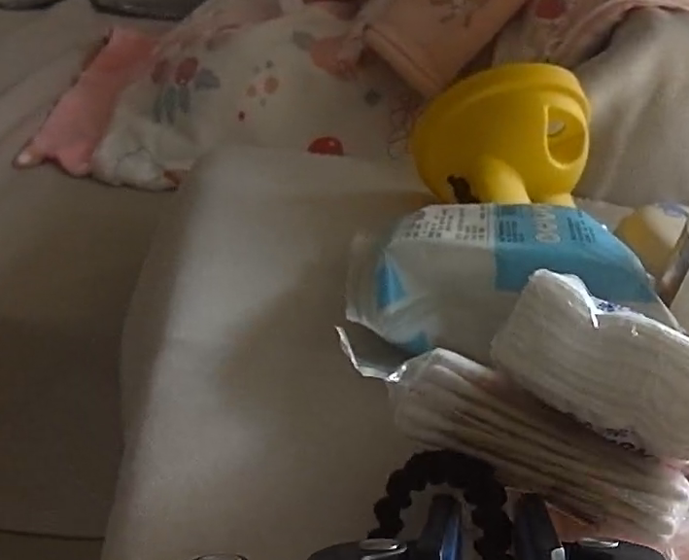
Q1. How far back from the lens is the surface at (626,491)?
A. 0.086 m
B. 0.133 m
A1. B.

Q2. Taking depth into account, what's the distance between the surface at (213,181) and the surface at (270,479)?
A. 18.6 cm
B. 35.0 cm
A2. A.

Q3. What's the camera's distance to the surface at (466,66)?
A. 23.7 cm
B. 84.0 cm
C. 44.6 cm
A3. C.

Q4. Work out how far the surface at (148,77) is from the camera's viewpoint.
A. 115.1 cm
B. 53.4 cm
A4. B.

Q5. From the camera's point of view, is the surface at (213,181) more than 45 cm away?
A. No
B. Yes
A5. A.

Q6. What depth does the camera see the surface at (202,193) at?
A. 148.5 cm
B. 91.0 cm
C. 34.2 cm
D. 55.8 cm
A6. C.

